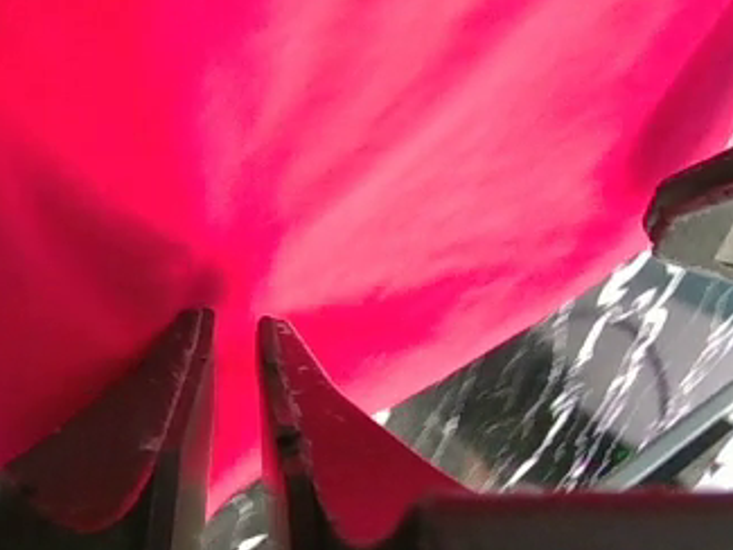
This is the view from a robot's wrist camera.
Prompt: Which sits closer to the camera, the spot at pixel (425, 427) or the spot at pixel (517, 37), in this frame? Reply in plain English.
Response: The spot at pixel (517, 37).

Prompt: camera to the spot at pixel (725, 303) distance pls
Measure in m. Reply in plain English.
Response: Approximately 0.444 m.

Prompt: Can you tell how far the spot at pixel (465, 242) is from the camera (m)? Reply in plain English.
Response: The depth is 0.191 m.

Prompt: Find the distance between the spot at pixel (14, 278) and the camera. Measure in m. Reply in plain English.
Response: Depth: 0.117 m.

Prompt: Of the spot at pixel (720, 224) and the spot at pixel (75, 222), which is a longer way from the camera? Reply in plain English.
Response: Probably the spot at pixel (720, 224).

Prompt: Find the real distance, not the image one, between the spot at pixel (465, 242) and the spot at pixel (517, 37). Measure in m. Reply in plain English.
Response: 0.046 m or so.

